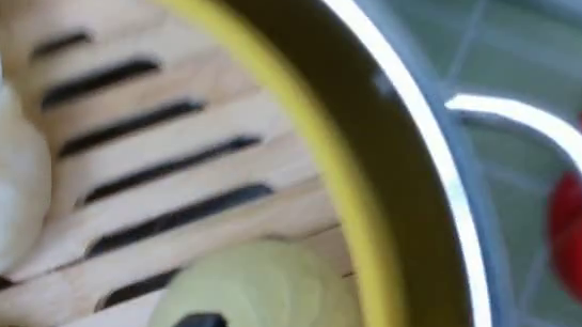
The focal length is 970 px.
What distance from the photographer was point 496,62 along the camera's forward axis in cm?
29.1

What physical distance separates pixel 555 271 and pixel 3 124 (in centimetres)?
14.8

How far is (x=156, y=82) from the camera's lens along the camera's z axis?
0.814 feet

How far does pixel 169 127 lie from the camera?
0.25 metres

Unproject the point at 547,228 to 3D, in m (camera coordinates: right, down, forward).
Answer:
(0.073, 0.019, 0.270)

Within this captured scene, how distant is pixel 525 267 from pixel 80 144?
0.410 ft

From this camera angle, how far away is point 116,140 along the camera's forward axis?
0.817 ft

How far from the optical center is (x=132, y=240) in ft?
0.81

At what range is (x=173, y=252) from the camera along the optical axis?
0.24 m

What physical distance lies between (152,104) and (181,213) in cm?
2.8

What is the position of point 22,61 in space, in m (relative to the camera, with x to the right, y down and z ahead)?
(-0.064, -0.025, 0.248)

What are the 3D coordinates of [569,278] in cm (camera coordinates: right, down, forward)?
(7.5, 3.1, 25.4)

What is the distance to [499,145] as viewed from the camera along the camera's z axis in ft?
0.91

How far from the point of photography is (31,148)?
239 millimetres

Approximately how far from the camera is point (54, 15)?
0.812 ft
